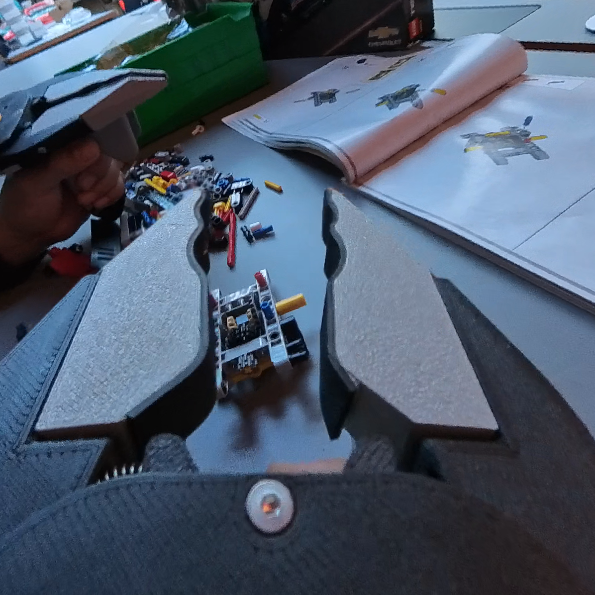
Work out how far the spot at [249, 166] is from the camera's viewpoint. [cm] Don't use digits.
Thirty-seven centimetres.
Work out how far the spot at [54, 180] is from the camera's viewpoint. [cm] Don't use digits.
Twenty-nine centimetres.
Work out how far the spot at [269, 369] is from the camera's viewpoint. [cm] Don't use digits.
Twenty-two centimetres.
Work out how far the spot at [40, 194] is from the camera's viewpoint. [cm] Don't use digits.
Thirty centimetres.
